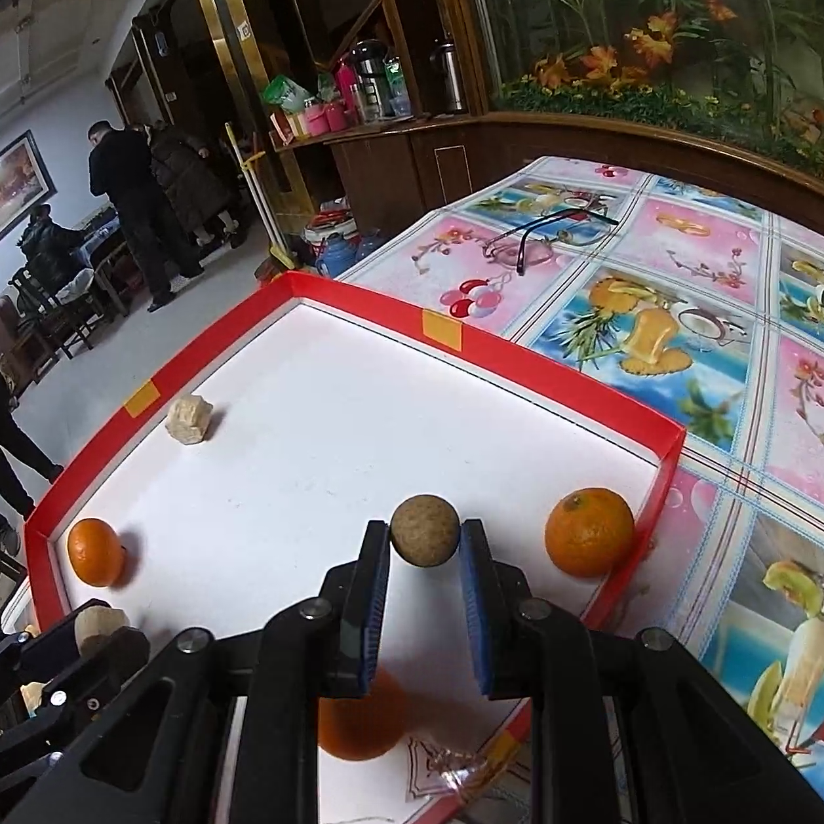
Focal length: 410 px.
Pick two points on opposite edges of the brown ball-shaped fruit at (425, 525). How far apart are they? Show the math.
True span ≈ 2.2 cm
Endpoints: (425, 495), (425, 566)
Apparent span = 566 − 495 = 71 px
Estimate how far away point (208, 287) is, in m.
2.357
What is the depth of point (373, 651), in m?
0.074
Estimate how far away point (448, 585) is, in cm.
13.7
